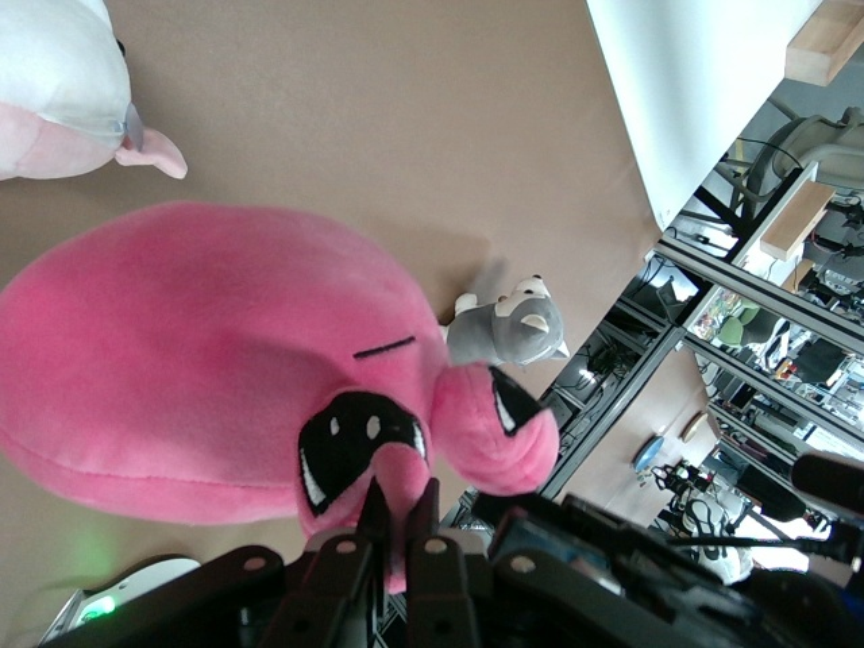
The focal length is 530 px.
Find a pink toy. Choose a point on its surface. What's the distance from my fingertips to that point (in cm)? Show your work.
Where the fingertips would meet: at (403, 527), depth ~ 16.4 cm
Pink toy: at (213, 365), depth ~ 18.3 cm
Forward = object depth - fingertip depth = 18.3 - 16.4 = 1.9 cm
Right of the fingertips ~ -6.7 cm
Down from the fingertips ~ -5.0 cm
Straight-line distance = sqrt(forward**2 + right**2 + down**2) = sqrt(1.9**2 + (-6.7)**2 + (-5.0)**2) = 8.6 cm
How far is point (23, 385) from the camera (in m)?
0.175
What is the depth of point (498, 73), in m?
0.641
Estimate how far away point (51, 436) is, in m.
0.171
